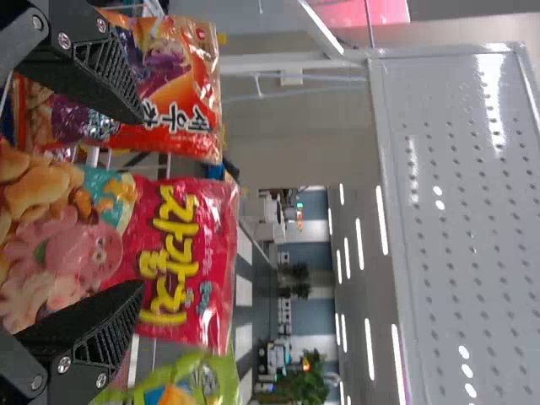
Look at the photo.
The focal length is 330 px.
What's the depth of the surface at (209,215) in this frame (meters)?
About 0.332m
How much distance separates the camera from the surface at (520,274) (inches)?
About 12.8in
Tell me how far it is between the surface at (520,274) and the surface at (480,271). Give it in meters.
About 0.038m
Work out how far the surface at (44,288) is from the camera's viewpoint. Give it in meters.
About 0.243m
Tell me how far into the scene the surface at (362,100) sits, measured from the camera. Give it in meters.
About 1.711m
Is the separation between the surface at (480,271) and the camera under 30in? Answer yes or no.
Yes
